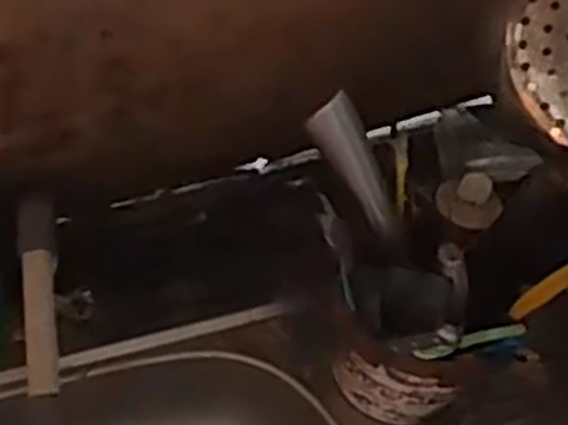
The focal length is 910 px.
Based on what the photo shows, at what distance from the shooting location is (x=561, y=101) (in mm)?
567

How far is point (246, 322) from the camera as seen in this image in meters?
0.799

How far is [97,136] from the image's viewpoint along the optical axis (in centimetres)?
71.3

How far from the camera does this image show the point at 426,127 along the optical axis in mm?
891

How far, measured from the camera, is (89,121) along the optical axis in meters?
0.682

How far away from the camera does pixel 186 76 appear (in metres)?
0.689

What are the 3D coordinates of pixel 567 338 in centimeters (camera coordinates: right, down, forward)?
(23.1, 10.6, 81.1)

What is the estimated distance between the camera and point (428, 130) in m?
0.902

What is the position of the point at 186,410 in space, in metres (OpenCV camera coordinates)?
(-0.091, 0.183, 0.835)

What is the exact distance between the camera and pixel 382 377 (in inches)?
27.65

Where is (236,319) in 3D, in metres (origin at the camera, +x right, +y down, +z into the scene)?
(-0.043, 0.094, 0.799)

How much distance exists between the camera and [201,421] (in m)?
0.835
